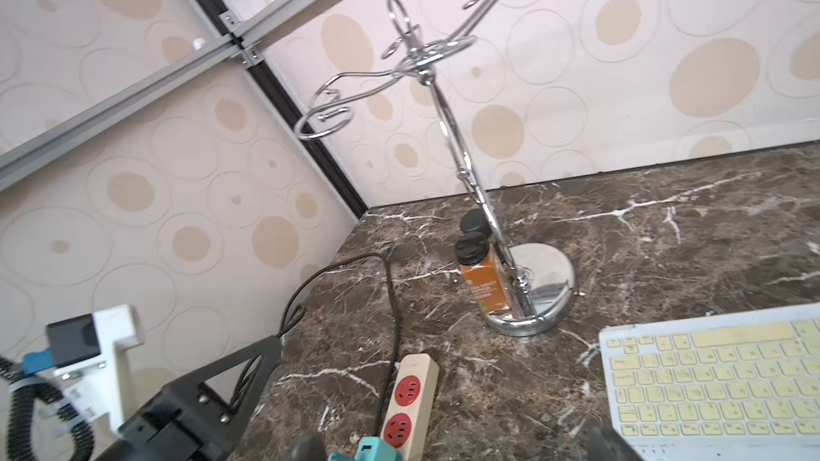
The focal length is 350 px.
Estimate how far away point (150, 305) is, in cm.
56.5
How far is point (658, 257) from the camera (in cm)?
45.1
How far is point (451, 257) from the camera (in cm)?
62.8
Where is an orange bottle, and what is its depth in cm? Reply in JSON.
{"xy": [473, 250], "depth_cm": 40.9}
